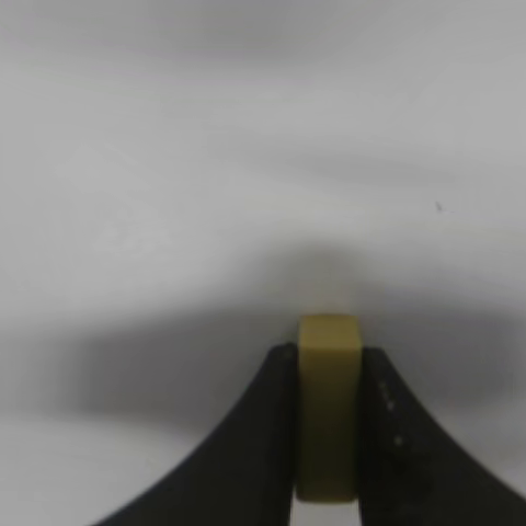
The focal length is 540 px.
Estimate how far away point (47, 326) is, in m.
0.120
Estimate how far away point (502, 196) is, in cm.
12.0
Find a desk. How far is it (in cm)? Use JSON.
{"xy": [315, 132], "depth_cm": 11.6}
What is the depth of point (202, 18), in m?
0.111
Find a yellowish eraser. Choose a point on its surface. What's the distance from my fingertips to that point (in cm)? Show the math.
Where the fingertips would meet: pixel (326, 403), depth ≈ 12.0 cm
Yellowish eraser: pixel (326, 421), depth ≈ 10.6 cm
Ahead = object depth − fingertip depth = 10.6 − 12.0 = -1.4 cm
Right of the fingertips ≈ 0.0 cm
Down from the fingertips ≈ -0.1 cm
Straight-line distance = √(ahead² + right² + down²) = √((-1.4)² + 0.0² + (-0.1)²) = 1.4 cm
